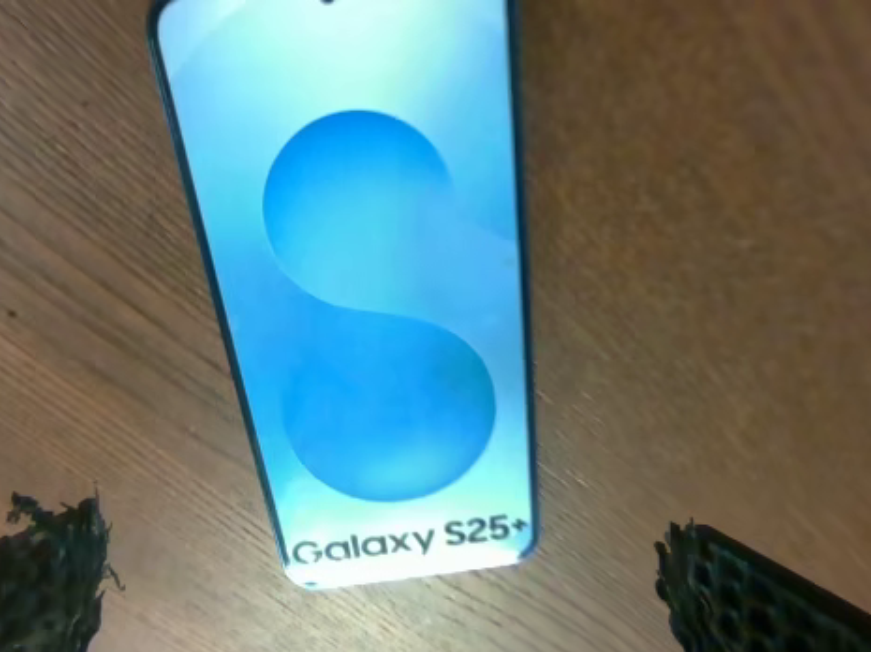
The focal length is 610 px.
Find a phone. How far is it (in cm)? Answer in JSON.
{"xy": [339, 100], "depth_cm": 13.0}
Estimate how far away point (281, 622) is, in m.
0.194
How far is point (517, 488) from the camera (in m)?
0.169
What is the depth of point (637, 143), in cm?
14.6
